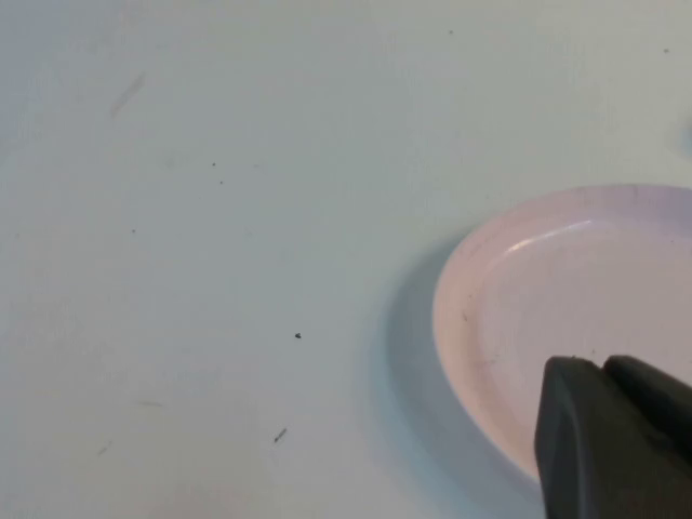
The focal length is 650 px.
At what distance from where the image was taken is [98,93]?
0.473m

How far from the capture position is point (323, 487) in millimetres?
235

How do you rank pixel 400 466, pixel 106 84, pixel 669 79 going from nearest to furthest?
pixel 400 466, pixel 669 79, pixel 106 84

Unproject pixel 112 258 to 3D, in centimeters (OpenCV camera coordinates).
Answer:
(-11.8, -0.5, 34.0)

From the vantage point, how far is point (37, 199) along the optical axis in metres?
0.384

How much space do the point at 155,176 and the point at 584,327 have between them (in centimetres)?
25.4

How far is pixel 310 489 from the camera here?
0.772ft

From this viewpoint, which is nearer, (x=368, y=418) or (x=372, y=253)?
(x=368, y=418)

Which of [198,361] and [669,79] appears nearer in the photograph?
[198,361]

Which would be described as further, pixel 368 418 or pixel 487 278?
pixel 487 278

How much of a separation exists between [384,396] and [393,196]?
135 mm

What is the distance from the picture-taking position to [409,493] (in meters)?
0.231

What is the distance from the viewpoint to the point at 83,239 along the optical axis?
35.4 cm

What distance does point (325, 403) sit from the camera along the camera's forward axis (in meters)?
0.262

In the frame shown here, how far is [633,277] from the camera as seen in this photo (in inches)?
11.67

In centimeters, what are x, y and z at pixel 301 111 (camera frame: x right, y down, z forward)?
(-2.7, -10.4, 43.4)

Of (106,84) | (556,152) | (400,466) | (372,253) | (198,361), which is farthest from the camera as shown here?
(106,84)

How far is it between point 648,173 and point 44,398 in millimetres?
319

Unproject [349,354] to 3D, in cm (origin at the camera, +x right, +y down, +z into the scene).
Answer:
(0.3, 3.7, 28.0)

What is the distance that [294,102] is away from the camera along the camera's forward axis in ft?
1.458

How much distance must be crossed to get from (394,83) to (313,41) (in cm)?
9.5

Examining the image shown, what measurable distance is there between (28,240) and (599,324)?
292 millimetres

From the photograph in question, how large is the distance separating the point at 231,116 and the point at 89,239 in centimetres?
13.4
